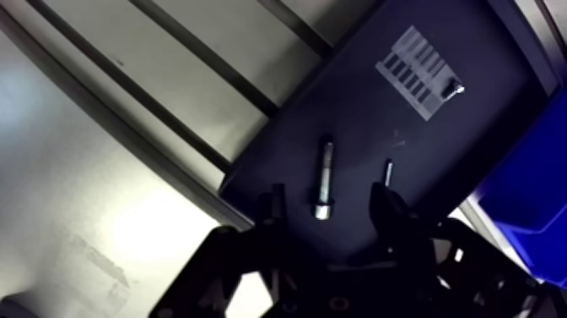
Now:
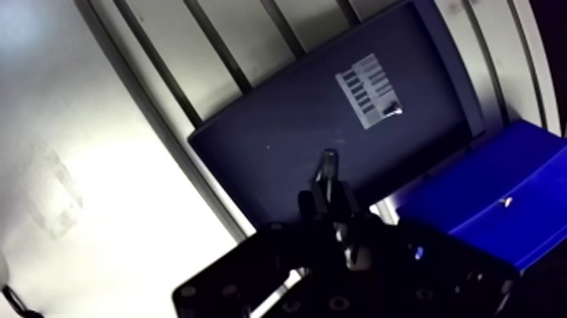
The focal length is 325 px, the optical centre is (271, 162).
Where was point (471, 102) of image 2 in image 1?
[537, 55]
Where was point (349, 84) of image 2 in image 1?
[395, 72]
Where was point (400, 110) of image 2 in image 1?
[461, 87]
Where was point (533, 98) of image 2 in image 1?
out of view
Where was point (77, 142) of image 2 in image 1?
[97, 221]
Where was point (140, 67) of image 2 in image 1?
[138, 120]
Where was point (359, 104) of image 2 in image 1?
[412, 92]
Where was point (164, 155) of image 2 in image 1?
[197, 214]
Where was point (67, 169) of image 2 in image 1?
[97, 250]
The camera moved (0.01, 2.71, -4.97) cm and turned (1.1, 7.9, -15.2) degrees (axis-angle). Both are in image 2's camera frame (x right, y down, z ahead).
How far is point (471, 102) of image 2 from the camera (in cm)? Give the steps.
In image 1: (537, 55)
Lens distortion: too large to triangulate
Depth ≈ 21.5 cm
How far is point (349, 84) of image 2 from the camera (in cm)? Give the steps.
In image 1: (395, 72)
Lens distortion: too large to triangulate
Depth ≈ 23.8 cm
